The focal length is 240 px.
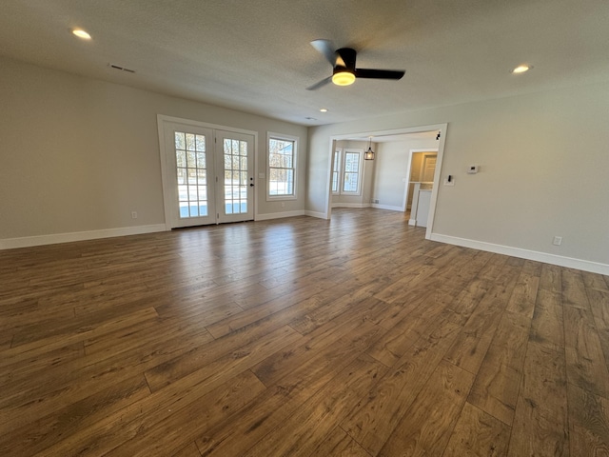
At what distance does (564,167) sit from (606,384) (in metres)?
3.45

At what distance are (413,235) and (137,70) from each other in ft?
19.0

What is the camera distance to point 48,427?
118 centimetres

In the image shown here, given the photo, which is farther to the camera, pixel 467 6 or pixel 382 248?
pixel 382 248

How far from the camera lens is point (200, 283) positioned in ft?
9.02

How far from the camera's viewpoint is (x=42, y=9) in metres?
2.25

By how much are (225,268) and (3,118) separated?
3765 mm

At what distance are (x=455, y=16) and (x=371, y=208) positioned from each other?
25.4 ft

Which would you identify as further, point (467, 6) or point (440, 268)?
point (440, 268)

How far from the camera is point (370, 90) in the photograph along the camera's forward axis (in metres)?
3.90

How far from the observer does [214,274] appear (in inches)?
118

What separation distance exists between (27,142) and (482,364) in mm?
6080

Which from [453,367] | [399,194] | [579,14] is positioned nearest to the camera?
[453,367]

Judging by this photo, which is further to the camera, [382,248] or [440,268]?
[382,248]

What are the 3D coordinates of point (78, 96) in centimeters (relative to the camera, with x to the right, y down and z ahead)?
(-358, -209, 386)

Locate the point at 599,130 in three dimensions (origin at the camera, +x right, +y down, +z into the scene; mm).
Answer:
(4107, -1360, 3396)

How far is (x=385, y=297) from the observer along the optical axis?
259cm

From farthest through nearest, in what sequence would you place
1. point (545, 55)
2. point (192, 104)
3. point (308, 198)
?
point (308, 198) > point (192, 104) > point (545, 55)

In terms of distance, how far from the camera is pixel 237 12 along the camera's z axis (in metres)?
2.18

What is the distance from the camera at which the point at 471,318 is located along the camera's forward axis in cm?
227

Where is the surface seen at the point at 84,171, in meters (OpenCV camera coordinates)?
(-3.69, -0.95, 4.08)

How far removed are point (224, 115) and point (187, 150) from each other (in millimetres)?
1165

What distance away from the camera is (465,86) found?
3611mm
